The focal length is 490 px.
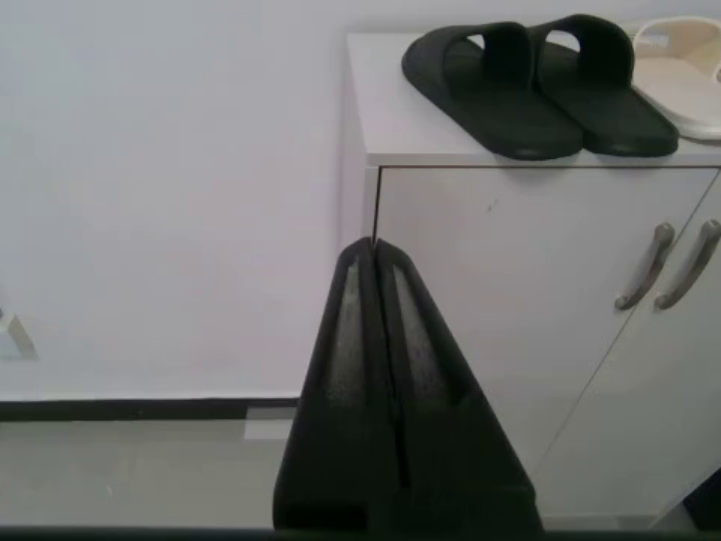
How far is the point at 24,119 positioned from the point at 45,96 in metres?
0.04

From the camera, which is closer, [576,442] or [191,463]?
[576,442]

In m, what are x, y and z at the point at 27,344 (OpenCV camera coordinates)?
(-0.513, 0.114, 0.717)

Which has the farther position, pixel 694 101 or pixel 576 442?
pixel 576 442

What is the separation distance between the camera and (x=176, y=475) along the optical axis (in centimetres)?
80.3

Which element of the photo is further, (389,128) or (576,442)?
(576,442)

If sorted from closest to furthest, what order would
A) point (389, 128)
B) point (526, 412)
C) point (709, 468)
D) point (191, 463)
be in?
point (389, 128) → point (526, 412) → point (709, 468) → point (191, 463)

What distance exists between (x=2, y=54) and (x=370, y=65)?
370 millimetres

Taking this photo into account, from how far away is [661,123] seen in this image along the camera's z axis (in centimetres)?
31.9

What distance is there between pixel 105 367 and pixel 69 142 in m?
0.40

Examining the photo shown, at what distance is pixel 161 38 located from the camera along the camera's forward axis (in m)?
0.47

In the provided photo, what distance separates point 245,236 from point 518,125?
0.41m

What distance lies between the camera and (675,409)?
0.52 metres

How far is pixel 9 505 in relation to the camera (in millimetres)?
747

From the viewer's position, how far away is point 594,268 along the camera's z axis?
14.73 inches

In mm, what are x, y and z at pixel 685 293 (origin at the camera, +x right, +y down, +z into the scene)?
(254, 18, 394)

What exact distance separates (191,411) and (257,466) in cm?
15.2

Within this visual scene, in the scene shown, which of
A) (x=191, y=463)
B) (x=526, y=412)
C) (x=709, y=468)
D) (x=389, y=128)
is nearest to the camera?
(x=389, y=128)

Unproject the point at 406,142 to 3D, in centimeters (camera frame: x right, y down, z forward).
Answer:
(2.6, -7.7, 29.6)

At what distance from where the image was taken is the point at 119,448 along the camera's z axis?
0.82 m

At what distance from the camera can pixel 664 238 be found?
13.96 inches

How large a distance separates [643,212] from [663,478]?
473 mm

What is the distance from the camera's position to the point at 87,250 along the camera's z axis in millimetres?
615
